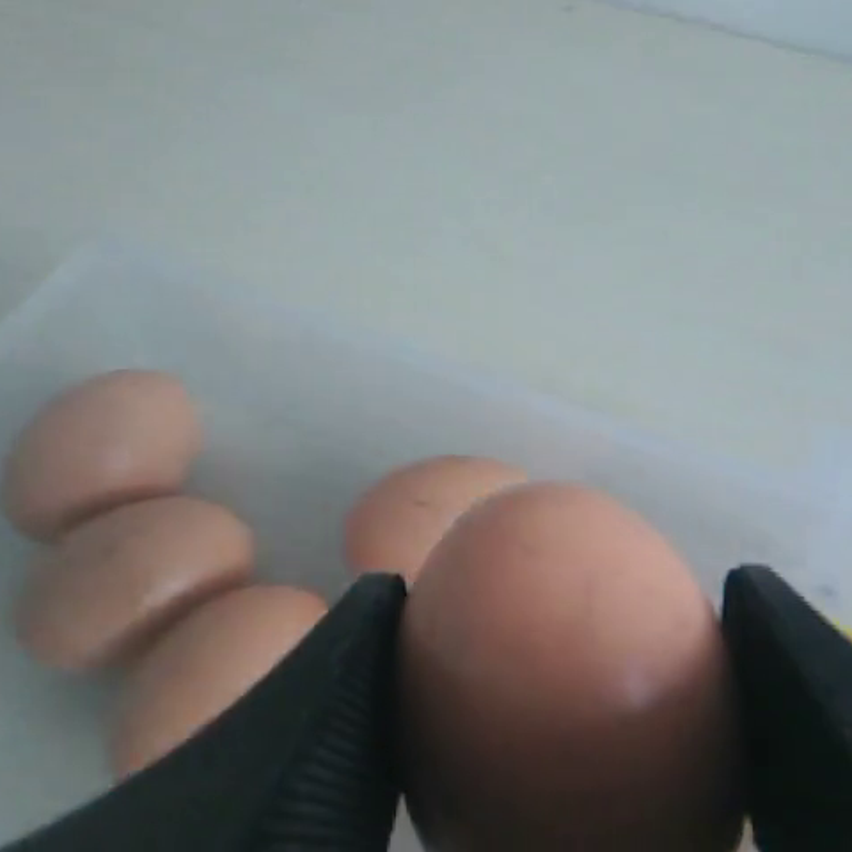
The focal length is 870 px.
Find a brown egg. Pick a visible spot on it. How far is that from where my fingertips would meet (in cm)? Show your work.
Where the fingertips would meet: at (564, 637), depth ≈ 12.0 cm
Brown egg: at (568, 717), depth ≈ 8.9 cm
Ahead = object depth - fingertip depth = 8.9 - 12.0 = -3.1 cm
Right of the fingertips ≈ 0.0 cm
Down from the fingertips ≈ -0.1 cm
Total distance = √(ahead² + right² + down²) = √((-3.1)² + 0.0² + (-0.1)²) = 3.1 cm
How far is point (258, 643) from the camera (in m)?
0.207
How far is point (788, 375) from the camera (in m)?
0.298
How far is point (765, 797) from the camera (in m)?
0.101
